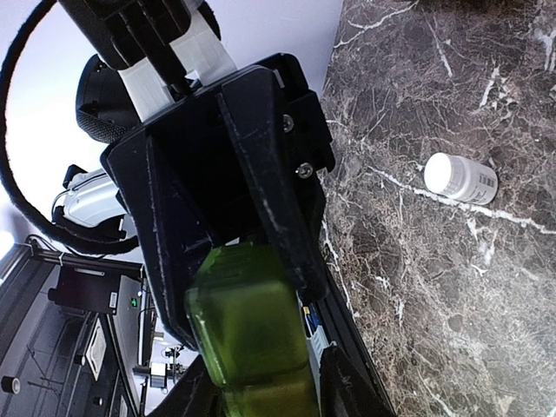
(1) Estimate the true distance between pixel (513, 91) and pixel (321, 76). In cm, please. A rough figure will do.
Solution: Approximately 48 cm
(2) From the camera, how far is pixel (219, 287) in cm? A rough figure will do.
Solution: Approximately 6 cm
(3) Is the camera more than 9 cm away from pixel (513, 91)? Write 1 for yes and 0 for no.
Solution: 1
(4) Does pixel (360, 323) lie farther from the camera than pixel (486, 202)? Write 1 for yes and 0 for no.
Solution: 1
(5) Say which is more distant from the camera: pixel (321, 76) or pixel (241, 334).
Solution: Pixel (321, 76)
